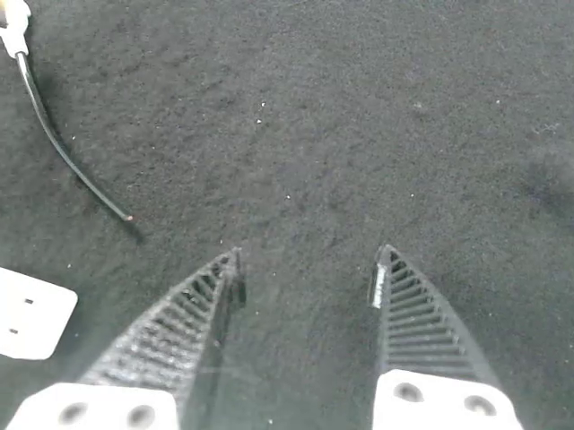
Input: Is the spot at pixel (433, 226) farther from the camera than the spot at pixel (338, 81), or is it the other way around?
Output: The spot at pixel (338, 81).
Input: Which has the lower depth value, the spot at pixel (173, 299) or the spot at pixel (71, 370)?
Output: The spot at pixel (173, 299).
Input: the spot at pixel (402, 377) further than 2 inches from cam
True or false?
Output: True.
Input: Could you estimate how far the spot at pixel (527, 338) is from the camera?
Output: 6.5 inches.
Input: From the viewpoint of this shot, is the spot at pixel (174, 360) under 4 inches away? True or false?
Output: True.
Input: Using depth, how far is the spot at pixel (433, 226) from the spot at pixel (527, 338)?
Output: 2.3 inches.
